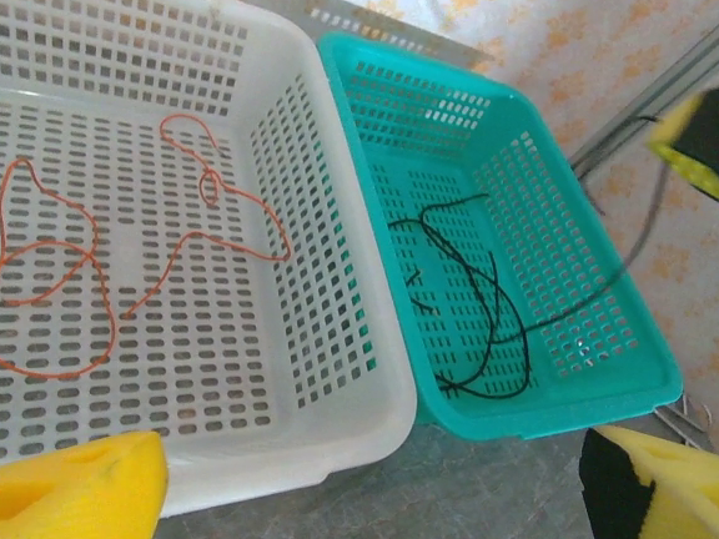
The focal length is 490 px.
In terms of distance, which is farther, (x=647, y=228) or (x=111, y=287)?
(x=647, y=228)

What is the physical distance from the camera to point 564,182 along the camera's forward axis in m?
0.48

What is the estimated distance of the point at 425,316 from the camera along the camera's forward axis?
17.11 inches

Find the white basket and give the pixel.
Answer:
(335, 434)

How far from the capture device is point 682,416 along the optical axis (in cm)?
53.5

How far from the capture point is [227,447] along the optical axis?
29.9cm

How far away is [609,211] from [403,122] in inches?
15.95

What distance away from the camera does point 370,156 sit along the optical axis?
51.5 cm

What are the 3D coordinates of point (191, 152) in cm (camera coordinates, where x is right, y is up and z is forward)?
(-13.8, 9.6, 40.5)

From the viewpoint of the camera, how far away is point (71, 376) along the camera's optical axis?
0.28 metres

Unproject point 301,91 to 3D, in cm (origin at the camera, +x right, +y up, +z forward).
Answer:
(-4.5, 13.8, 38.0)

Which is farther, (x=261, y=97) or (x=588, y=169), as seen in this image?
(x=588, y=169)

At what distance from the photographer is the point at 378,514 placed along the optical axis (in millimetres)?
328

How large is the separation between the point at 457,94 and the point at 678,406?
1.397 ft

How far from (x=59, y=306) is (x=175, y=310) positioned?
0.07 metres

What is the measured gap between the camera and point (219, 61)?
40.1 cm

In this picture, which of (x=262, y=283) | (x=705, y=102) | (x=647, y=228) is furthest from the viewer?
(x=647, y=228)

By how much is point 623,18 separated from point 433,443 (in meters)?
0.52
